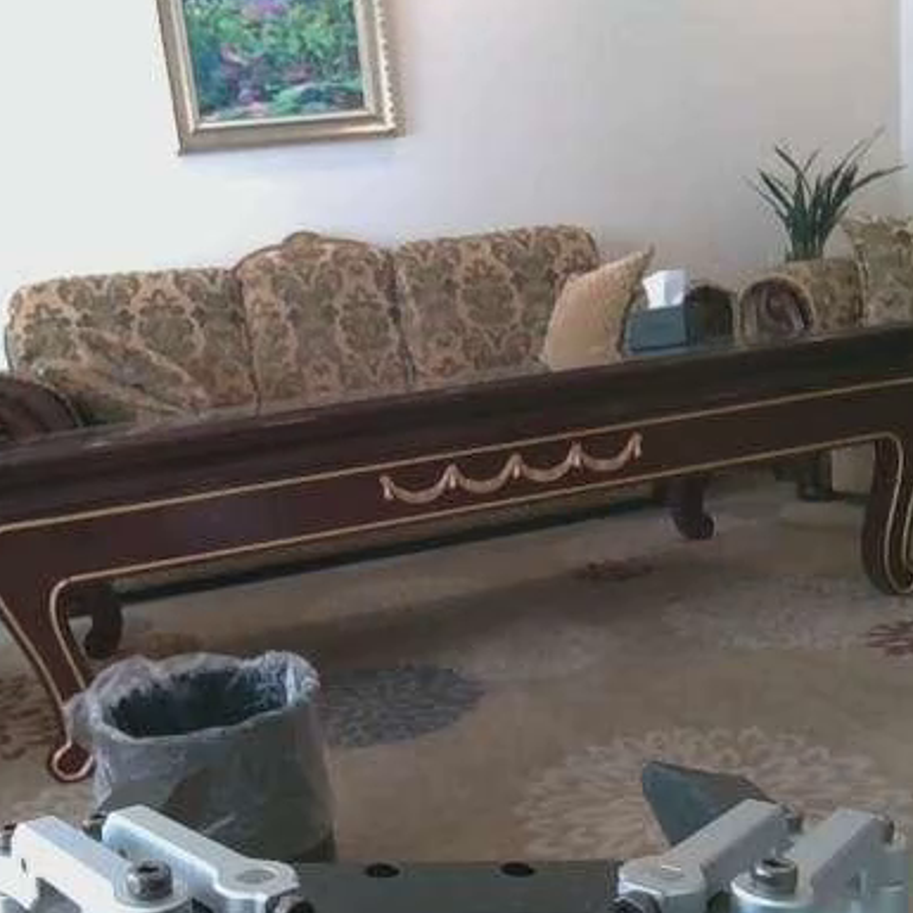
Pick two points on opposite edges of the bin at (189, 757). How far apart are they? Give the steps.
Actual size ≈ 21.2 cm
Edge pixels: (94, 760), (324, 754)
Size in pixels = √((324 - 94)² + (760 - 754)²) = 230 px
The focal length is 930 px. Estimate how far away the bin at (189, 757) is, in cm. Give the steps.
Depth = focal length × actual size / size in pixels = 930 × 21.2 / 230 = 85.7 cm
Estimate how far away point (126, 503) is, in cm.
132.4
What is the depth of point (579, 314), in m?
2.905
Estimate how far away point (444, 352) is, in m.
3.064
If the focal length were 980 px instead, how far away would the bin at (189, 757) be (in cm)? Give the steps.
Depth = focal length × actual size / size in pixels = 980 × 21.2 / 230 = 90.3 cm
